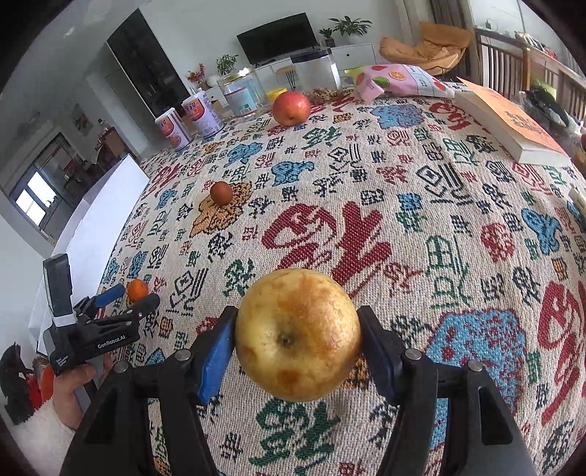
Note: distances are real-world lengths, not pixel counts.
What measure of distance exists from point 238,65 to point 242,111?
2.673m

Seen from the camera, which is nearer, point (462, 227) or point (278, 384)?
point (278, 384)

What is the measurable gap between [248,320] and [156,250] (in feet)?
0.890

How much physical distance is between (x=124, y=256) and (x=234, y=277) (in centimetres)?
27.8

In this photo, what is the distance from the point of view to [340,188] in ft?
0.757

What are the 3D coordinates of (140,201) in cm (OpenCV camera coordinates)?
(-36.7, -11.8, 42.9)

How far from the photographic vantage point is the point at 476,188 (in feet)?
0.559

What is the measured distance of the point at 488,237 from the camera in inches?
5.67

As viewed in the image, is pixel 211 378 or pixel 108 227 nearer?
pixel 211 378

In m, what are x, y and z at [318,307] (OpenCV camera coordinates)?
(0.009, 0.023, 0.090)

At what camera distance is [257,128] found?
1.341 ft

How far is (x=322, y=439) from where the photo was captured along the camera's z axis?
112mm

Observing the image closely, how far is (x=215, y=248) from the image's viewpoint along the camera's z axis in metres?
0.244

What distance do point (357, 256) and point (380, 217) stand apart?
45mm

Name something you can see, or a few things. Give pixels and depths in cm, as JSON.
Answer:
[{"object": "yellow apple", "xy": [297, 335], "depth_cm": 8.6}, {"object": "small brown fruit", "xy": [221, 192], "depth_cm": 26.4}, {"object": "patterned tablecloth", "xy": [421, 219], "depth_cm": 17.8}, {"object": "red apple", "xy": [291, 108], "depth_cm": 31.4}]

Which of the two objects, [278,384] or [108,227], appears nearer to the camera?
[278,384]

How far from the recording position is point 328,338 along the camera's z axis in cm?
8.5

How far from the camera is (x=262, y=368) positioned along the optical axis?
0.084 m
